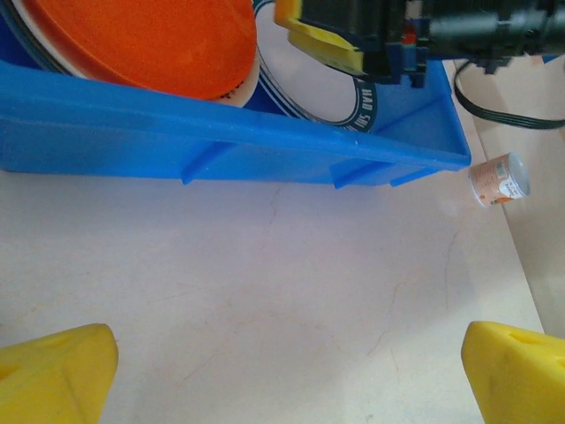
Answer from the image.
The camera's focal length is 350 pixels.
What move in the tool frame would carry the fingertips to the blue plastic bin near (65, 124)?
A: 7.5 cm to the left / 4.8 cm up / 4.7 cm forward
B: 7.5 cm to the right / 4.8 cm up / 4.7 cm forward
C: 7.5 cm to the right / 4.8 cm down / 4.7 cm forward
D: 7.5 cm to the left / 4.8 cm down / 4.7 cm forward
A
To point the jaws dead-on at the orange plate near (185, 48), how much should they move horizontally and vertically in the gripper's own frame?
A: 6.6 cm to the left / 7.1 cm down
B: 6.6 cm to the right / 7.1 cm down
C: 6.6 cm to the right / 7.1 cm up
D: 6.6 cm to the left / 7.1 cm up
D
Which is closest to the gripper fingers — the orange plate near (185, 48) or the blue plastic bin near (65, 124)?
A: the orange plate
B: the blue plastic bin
B
